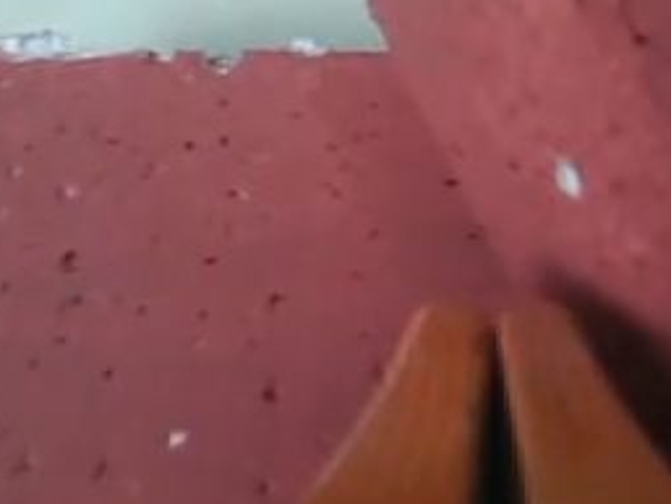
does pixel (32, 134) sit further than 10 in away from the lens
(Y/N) N
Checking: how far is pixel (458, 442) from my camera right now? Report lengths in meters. about 0.092 m
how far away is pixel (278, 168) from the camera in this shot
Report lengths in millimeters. about 166 mm
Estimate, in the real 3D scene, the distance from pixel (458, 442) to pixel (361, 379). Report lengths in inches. about 2.6 in
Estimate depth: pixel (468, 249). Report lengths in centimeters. about 16.0 cm
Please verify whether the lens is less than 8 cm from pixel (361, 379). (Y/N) N
